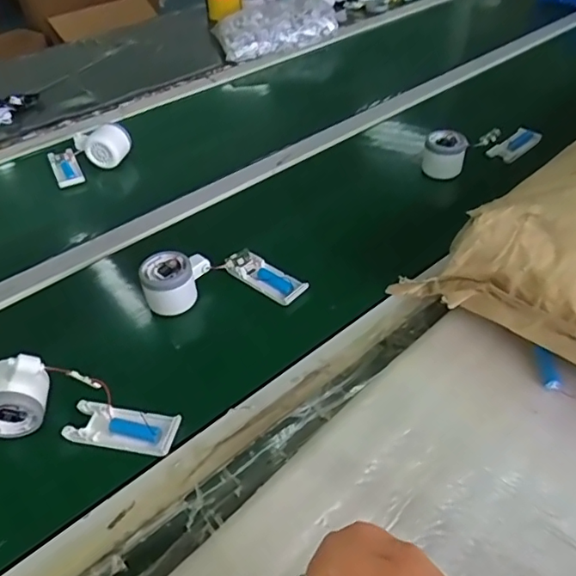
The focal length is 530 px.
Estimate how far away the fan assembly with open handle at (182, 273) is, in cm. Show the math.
Edge pixels: (141, 288), (309, 284)
Actual span ≈ 19.8 cm
Apparent span = √((309 - 141)² + (288 - 284)²) = 168 px
Depth = focal length × actual span / apparent span = 530 × 19.8 / 168 = 62.5 cm
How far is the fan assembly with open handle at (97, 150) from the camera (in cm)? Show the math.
Edge pixels: (52, 171), (129, 135)
Actual span ≈ 13.8 cm
Apparent span = √((129 - 52)² + (171 - 135)²) = 85 px
Depth = focal length × actual span / apparent span = 530 × 13.8 / 85 = 86.0 cm
